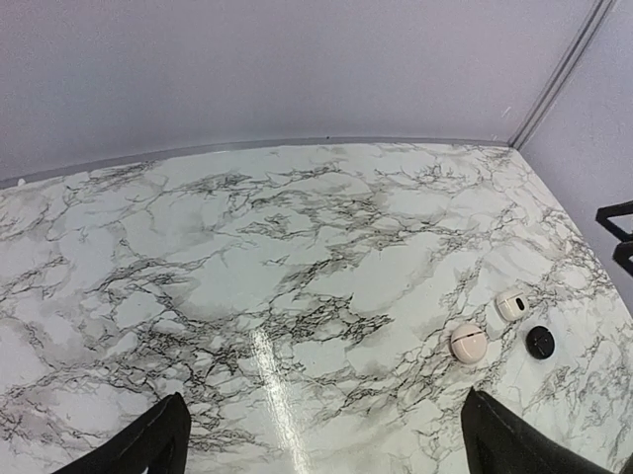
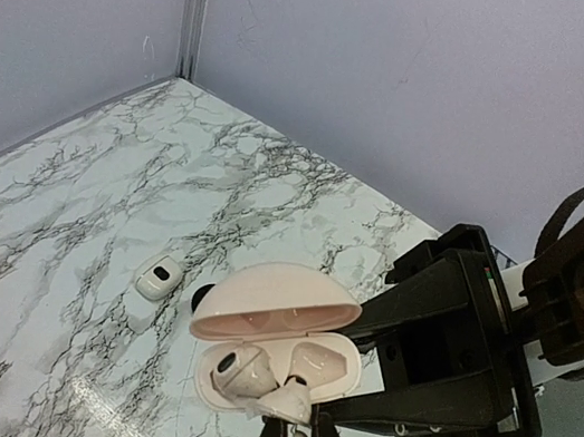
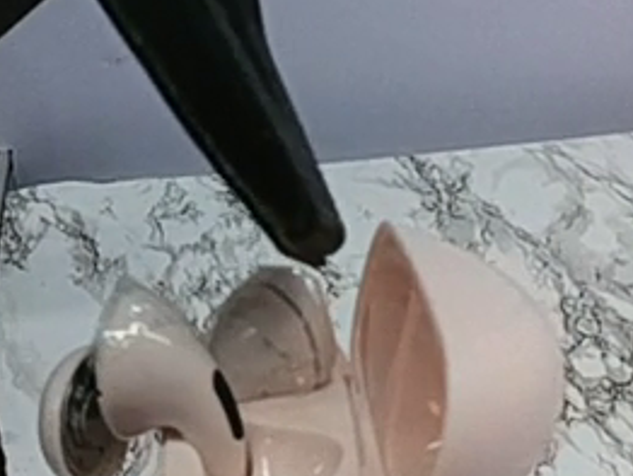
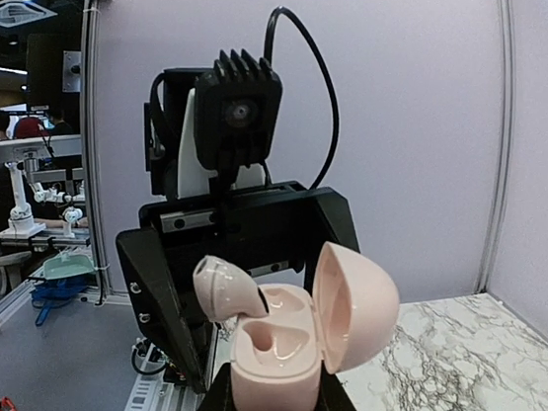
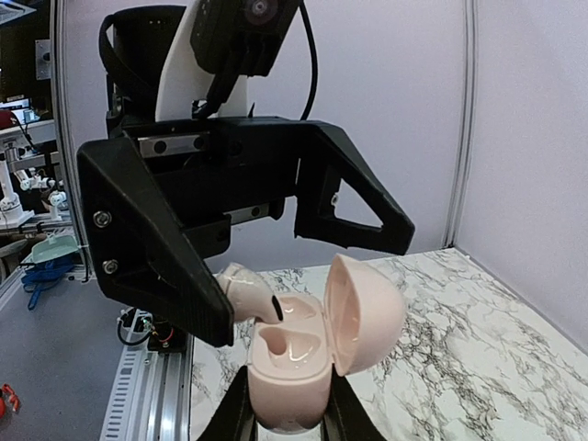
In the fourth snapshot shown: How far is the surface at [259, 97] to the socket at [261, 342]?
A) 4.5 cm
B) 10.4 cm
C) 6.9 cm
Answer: B
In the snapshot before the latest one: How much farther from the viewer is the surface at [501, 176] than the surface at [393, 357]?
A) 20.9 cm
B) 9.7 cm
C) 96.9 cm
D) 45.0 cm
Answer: A
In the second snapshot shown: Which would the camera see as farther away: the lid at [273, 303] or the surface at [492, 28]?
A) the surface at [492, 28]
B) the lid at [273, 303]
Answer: A
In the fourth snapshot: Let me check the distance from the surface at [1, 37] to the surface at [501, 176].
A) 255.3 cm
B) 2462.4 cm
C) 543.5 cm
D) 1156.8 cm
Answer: C
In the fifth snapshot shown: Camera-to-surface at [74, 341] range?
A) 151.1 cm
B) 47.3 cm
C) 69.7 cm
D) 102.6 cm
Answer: B
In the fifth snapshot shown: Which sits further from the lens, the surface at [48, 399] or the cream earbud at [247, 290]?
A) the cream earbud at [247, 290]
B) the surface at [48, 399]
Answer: B
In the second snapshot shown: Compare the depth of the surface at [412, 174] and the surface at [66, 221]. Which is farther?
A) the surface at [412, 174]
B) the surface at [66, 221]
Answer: A
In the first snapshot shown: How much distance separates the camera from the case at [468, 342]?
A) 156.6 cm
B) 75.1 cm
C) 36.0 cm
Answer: C
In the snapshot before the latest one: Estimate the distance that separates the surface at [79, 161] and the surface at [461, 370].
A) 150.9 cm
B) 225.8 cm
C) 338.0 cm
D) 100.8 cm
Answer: D
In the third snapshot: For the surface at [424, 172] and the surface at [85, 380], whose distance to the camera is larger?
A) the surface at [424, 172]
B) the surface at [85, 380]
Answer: A
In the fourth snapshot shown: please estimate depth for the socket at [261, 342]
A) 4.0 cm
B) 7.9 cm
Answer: B
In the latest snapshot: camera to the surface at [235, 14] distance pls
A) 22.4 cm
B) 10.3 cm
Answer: B
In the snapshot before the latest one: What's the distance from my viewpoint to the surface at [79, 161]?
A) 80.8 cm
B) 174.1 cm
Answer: A
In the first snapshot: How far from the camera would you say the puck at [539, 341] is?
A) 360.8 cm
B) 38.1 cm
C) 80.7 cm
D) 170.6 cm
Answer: B
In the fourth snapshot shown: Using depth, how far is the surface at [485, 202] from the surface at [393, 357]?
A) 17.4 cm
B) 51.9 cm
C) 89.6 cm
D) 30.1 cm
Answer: B
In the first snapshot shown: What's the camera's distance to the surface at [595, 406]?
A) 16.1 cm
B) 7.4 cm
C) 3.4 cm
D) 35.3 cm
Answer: D
